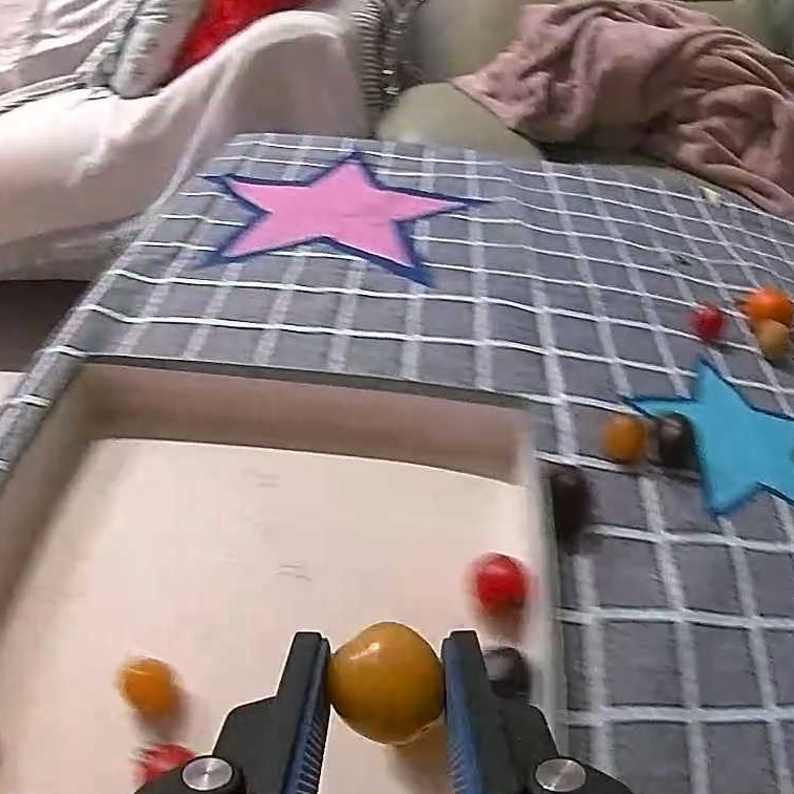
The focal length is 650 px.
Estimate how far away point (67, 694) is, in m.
0.199
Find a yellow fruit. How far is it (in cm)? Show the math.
Position in the image: (382, 674)
Endpoints: (345, 720), (430, 647)
Size in the image = sqrt((430 - 345)^2 + (720 - 647)^2) = 112 px
True size ≈ 2.0 cm
Depth = focal length * true size / size in the image = 650 * 2.0 / 112 = 11.6 cm
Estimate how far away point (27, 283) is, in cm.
128.3
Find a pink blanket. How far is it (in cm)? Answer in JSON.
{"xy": [650, 78], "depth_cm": 77.7}
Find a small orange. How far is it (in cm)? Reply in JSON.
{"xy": [149, 688], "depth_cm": 19.0}
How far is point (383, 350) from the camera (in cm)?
34.2
